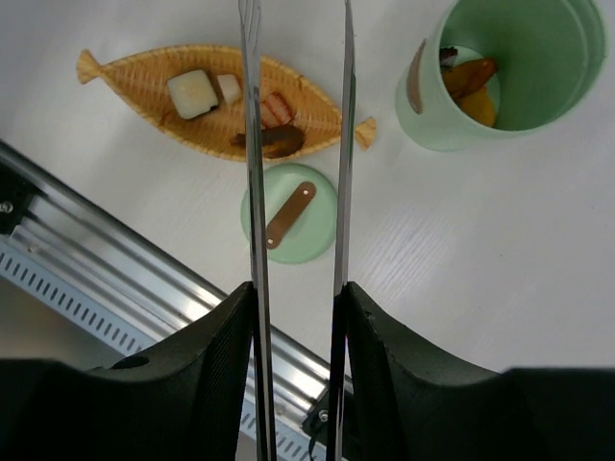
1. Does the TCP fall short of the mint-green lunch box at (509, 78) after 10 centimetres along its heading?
yes
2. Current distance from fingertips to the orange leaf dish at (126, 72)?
approximately 33.0 centimetres
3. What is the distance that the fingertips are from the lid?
approximately 23.3 centimetres
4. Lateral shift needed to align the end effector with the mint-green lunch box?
19.4 centimetres right
